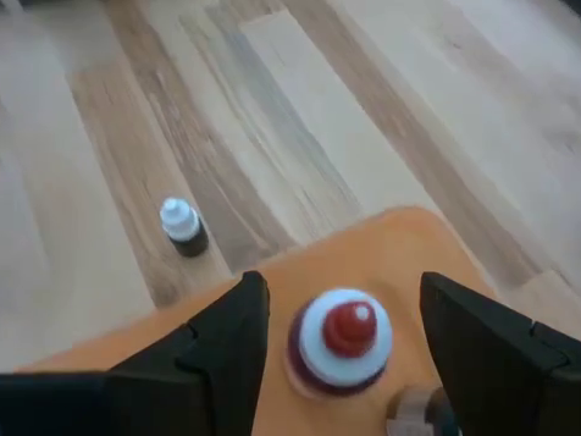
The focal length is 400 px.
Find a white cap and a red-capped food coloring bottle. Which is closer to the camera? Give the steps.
White cap: at (180, 218), depth: about 19.1 cm
Red-capped food coloring bottle: at (339, 337), depth: about 11.5 cm
Comparison: 11.5 < 19.1
Closer to the camera: red-capped food coloring bottle
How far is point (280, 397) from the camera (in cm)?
19.7
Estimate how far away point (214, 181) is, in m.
0.248
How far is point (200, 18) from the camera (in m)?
0.311
